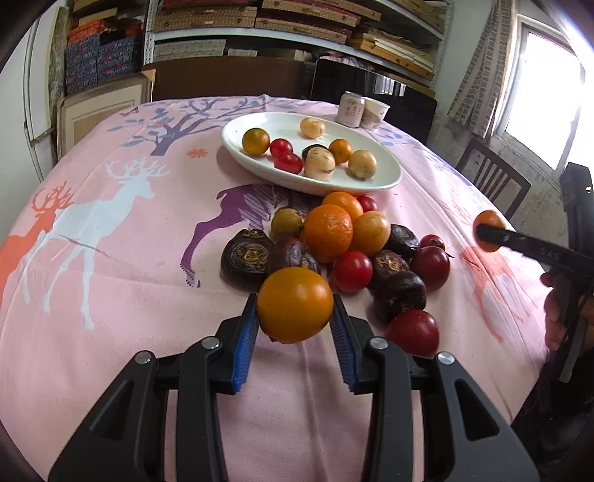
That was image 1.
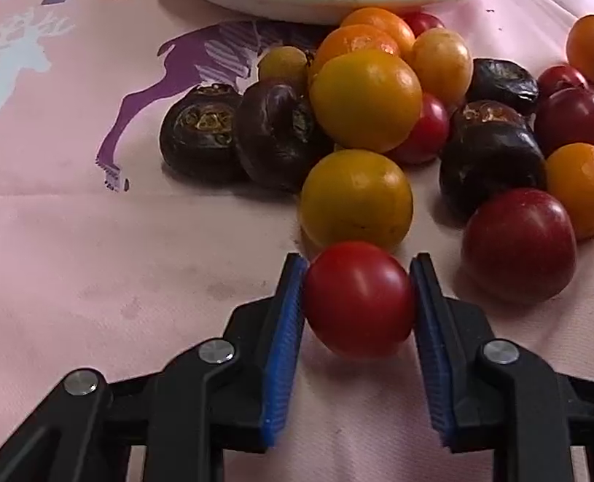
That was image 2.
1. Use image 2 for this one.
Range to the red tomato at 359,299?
10.7 centimeters
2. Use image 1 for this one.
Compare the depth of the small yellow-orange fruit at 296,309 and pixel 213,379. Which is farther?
The small yellow-orange fruit at 296,309
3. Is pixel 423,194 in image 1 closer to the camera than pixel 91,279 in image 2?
No
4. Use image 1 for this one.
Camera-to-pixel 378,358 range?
6.7 centimeters
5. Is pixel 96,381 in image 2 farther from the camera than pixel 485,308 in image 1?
No
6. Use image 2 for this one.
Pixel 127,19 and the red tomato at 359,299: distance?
25.9 centimeters
